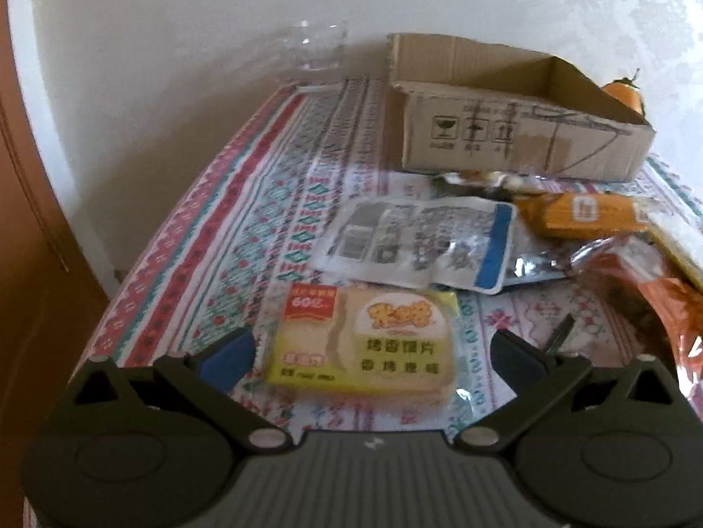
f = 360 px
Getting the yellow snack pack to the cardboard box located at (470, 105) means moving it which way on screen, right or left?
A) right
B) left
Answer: A
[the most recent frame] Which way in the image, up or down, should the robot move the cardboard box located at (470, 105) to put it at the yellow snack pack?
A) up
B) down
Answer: B
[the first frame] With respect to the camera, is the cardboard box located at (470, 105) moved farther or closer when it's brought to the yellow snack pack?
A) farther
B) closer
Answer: B
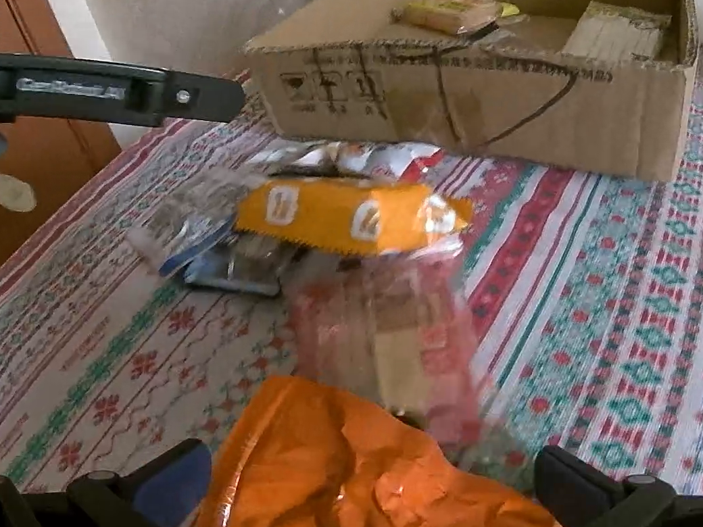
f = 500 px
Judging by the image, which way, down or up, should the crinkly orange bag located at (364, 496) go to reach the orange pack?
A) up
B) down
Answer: A
